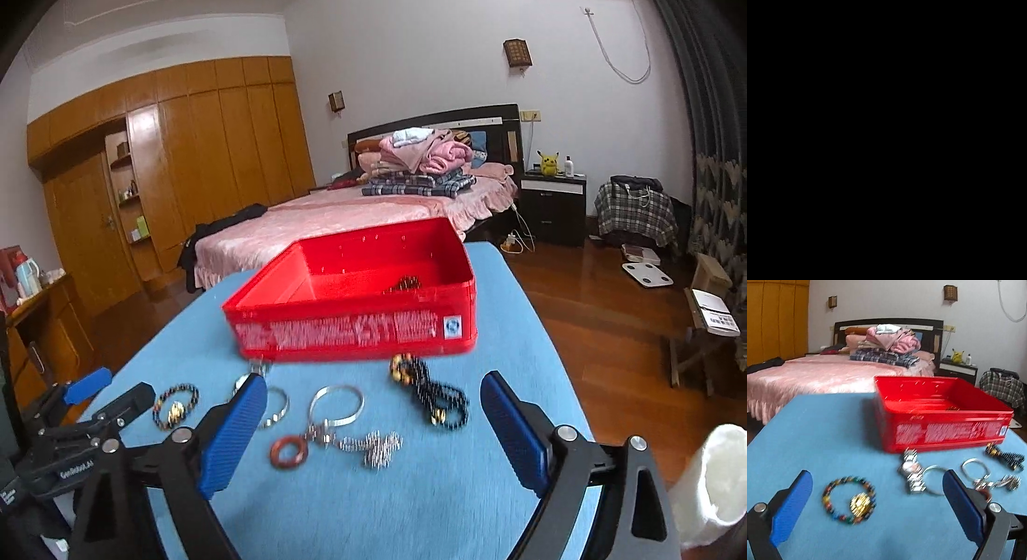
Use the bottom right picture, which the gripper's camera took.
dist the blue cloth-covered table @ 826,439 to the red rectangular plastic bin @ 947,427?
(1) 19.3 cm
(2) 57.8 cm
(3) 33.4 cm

1

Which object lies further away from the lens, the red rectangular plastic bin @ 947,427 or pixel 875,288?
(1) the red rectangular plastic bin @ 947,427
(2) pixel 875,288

2

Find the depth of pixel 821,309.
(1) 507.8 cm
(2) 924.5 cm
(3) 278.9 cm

3

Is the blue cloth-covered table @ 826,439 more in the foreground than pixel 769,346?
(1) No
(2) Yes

2

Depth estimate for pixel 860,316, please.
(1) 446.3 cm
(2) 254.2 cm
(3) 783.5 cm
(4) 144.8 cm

2

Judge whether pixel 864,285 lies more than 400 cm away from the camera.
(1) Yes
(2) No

2

